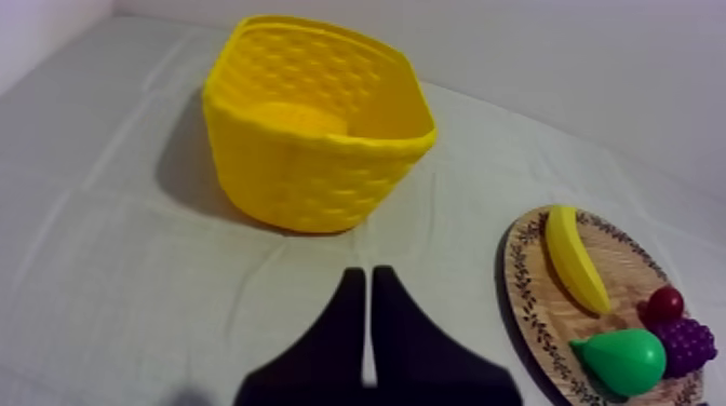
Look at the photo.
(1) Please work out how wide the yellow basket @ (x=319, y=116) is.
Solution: 17.4 cm.
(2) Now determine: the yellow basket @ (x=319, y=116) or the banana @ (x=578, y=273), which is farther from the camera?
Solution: The yellow basket.
